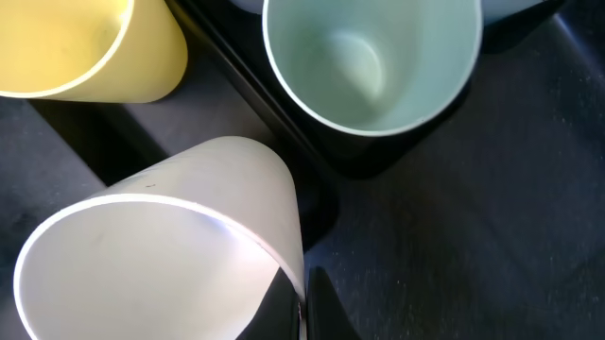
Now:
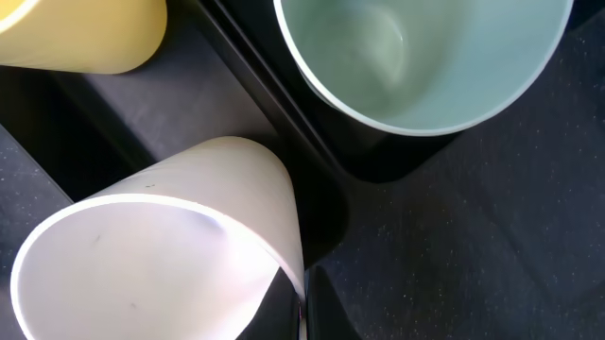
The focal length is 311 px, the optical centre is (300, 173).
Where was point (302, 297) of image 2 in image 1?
on the gripper
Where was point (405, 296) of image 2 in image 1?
[398, 281]
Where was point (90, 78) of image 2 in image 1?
[127, 106]
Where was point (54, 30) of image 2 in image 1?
[114, 75]
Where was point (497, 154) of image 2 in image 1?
[471, 152]
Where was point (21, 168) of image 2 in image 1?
[74, 181]
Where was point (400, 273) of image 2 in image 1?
[393, 261]
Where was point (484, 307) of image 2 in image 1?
[472, 290]
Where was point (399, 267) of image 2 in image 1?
[391, 256]
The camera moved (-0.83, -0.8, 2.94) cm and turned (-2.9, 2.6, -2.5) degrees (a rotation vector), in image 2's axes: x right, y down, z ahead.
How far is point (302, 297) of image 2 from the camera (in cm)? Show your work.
Match in image 1: it moves with the camera, so can't triangulate
Depth by eye ≈ 7.5 cm
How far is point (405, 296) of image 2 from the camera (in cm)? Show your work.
Match in image 1: (398, 281)
Lens distortion: small
Corrected for the turn = (398, 281) rotated by (2.9, -2.6, 2.5) degrees = (377, 266)
Parallax in y = 266 − 296 = -30 px
Pixels from centre = 266 − 173 = 93 px
Depth = (focal length × move down − pixels from centre × move ahead) / parallax = (311 × (-0.8) − 93 × 2.94) / (-30) = (-248.8 − 273.42) / (-30) = -522.22 / (-30) = 17.4 cm
